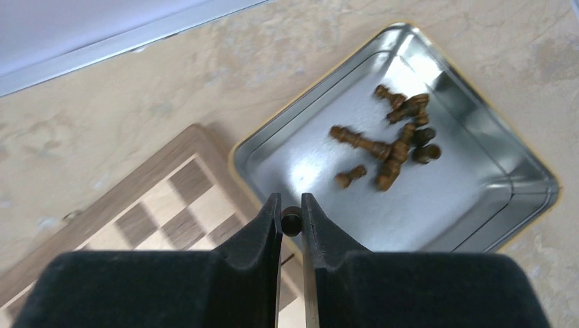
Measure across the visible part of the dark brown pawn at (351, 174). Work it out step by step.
Real size: about 2.9 cm
Edges: (338, 184), (363, 166)
Size in the image = sqrt((363 - 338)^2 + (184 - 166)^2) = 31 px
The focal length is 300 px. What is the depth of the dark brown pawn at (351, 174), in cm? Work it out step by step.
Distance = focal length * real size / size in the image = 300 * 2.9 / 31 = 28.1 cm
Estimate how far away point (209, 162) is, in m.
0.257
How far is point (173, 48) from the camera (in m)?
0.296
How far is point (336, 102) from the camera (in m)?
0.277
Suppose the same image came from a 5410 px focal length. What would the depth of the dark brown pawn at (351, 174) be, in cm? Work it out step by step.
Distance = focal length * real size / size in the image = 5410 * 2.9 / 31 = 506.1 cm
